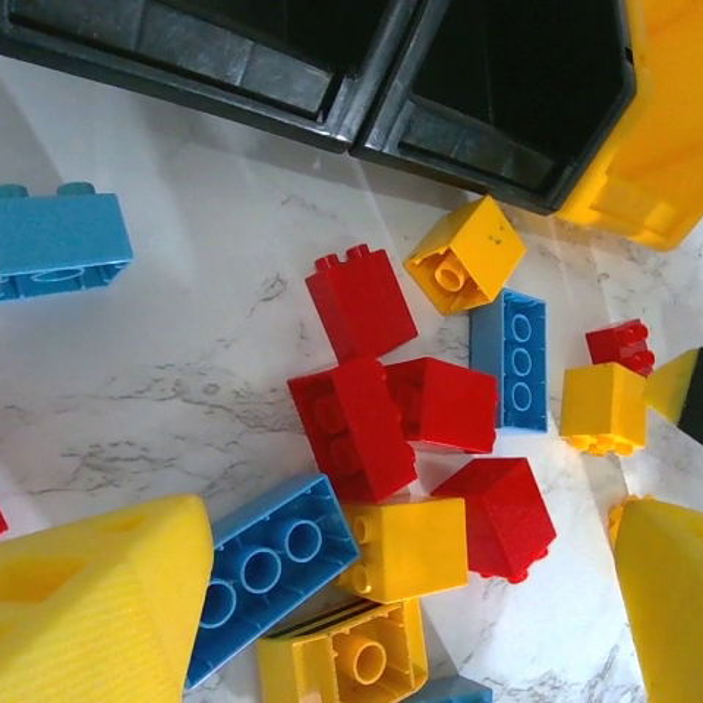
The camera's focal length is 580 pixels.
Which direction, right or left, in the image should the blue brick at pixel (63, 242) be carried to place it onto the yellow brick at pixel (463, 262)?
1. right 2. left
-> 1. right
From this camera angle, which side of the yellow brick at pixel (463, 262) should you avoid searching to find the blue brick at pixel (63, 242): left or right?
1. left 2. right
-> 2. right
